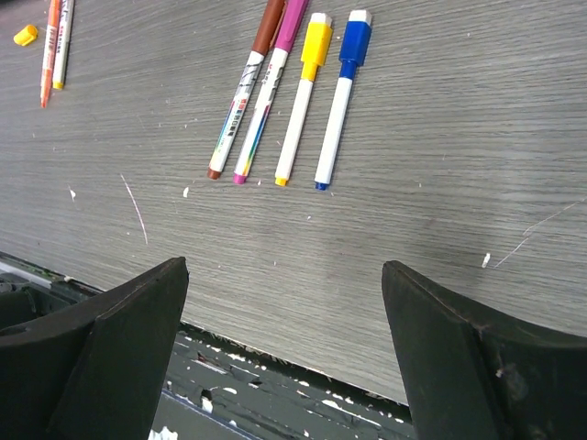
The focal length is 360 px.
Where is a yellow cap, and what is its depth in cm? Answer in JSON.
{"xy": [318, 34], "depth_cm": 22.8}
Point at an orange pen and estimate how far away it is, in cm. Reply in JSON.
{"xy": [46, 87], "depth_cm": 42.9}
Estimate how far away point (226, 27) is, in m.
0.283
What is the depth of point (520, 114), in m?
0.182
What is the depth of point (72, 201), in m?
0.415
